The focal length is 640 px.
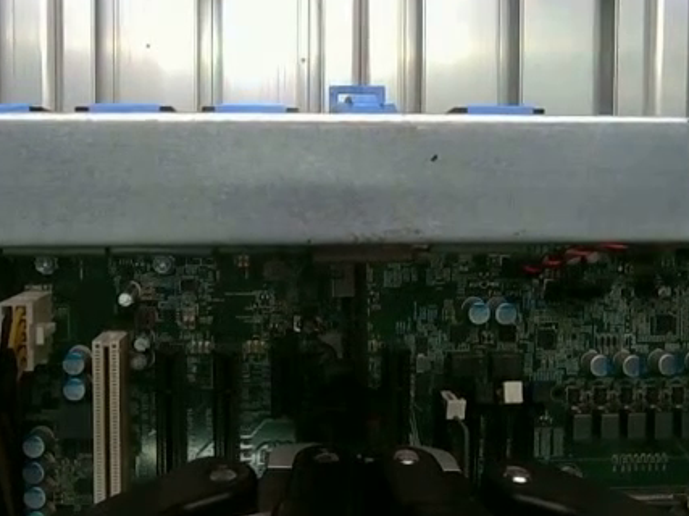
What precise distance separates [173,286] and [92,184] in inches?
6.14

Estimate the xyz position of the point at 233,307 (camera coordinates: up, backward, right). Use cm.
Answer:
(-1.8, -23.2, -4.1)

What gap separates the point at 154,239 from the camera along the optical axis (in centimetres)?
7.9

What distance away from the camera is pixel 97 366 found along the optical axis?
0.22m

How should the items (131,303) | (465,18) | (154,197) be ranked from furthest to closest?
(465,18) → (131,303) → (154,197)

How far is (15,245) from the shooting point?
3.08 inches

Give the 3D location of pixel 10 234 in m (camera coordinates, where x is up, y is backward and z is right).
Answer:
(0.003, -0.077, -0.042)

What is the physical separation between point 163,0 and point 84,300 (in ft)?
0.39

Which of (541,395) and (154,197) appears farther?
(541,395)

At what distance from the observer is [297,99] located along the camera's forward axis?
24.6 centimetres

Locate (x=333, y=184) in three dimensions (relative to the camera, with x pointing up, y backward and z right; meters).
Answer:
(0.009, -0.081, -0.002)

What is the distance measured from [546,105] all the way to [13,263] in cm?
21.3

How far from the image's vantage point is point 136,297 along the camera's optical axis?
22.7cm

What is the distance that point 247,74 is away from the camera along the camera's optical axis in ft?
0.80

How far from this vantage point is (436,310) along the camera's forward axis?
240mm

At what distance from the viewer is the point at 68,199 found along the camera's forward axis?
0.08 metres

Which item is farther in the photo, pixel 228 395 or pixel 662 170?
pixel 228 395

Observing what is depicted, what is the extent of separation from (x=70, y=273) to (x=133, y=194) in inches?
6.46

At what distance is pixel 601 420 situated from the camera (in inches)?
9.60

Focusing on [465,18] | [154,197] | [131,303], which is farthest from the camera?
[465,18]

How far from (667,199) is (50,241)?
0.264 ft

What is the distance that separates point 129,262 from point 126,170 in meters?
0.16

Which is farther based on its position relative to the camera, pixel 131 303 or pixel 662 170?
pixel 131 303
